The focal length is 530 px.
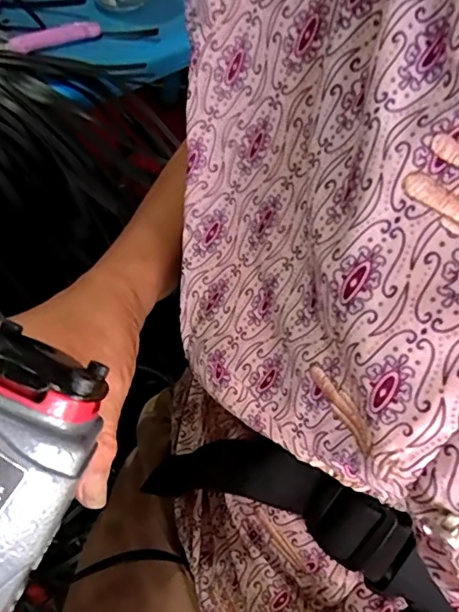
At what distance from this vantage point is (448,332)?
0.151 metres

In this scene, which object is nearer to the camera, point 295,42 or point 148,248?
point 295,42

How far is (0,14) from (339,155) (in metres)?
0.575

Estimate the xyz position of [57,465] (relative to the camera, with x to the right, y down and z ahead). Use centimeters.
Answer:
(-5.1, 4.7, 14.8)

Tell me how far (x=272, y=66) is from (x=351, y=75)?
1.84 inches

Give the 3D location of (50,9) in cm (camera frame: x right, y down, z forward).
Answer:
(-21.0, -34.0, 62.9)

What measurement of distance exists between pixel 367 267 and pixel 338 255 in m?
0.011

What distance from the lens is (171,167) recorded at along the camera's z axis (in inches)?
15.62

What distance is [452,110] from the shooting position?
0.161 m

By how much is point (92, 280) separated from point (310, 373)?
0.147m

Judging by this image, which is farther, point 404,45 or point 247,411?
point 247,411

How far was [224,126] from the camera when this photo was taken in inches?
9.77

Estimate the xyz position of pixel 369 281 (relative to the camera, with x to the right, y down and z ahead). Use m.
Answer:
(0.041, -0.007, 0.166)

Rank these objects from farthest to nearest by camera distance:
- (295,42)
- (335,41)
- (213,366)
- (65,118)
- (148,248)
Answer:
1. (65,118)
2. (148,248)
3. (213,366)
4. (295,42)
5. (335,41)

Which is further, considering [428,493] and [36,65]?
[36,65]

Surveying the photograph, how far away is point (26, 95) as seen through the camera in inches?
20.96

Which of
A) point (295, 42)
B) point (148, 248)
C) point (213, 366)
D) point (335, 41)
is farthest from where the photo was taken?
point (148, 248)

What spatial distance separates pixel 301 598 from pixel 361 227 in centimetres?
19.1

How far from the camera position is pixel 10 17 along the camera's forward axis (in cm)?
60.5

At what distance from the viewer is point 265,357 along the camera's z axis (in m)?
0.225

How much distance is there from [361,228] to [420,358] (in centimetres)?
4.3

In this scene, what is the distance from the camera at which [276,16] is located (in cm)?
22.3

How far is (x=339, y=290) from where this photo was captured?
0.172 metres
